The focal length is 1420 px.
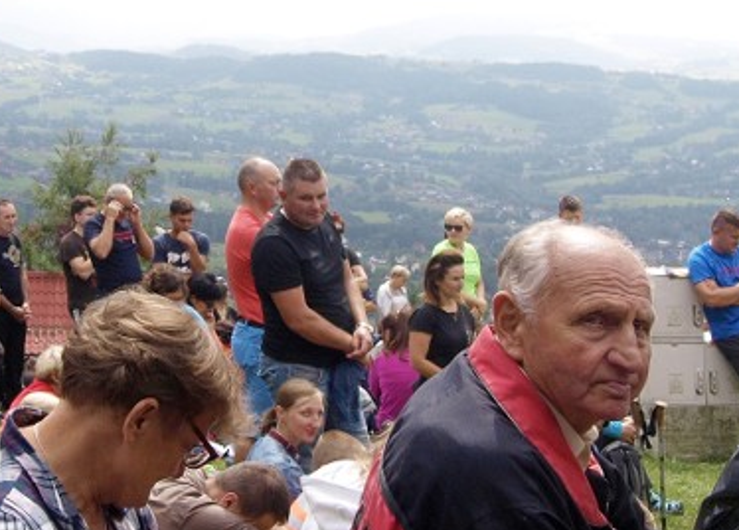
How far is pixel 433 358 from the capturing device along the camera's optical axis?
8.74 metres

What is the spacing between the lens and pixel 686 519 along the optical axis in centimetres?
898

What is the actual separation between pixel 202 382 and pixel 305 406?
4126 millimetres

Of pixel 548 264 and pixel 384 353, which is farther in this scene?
pixel 384 353

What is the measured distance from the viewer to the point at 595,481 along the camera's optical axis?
9.19ft

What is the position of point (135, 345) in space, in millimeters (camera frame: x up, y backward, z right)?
(-140, -2463, -410)

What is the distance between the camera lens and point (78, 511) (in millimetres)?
2447

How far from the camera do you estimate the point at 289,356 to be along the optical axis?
7390 mm

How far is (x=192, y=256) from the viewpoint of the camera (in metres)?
12.6

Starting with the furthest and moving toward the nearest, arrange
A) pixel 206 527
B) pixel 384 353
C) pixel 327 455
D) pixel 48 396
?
pixel 384 353, pixel 327 455, pixel 206 527, pixel 48 396

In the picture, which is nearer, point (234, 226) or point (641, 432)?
point (234, 226)

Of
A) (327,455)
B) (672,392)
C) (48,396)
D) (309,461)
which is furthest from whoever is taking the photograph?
(672,392)

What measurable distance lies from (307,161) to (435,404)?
4675 mm

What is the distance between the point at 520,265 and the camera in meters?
2.78

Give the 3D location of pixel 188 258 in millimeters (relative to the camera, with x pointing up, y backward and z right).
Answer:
(61, -12607, -1617)

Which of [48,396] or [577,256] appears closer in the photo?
[577,256]

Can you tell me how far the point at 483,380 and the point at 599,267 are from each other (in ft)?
1.04

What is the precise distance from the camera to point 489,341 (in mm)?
2751

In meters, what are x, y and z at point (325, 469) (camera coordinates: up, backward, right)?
(-0.66, -4.55, -0.14)

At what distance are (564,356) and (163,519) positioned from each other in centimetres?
251

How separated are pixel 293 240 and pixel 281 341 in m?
0.56

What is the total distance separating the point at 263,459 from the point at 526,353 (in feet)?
12.4

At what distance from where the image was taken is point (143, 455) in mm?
2512
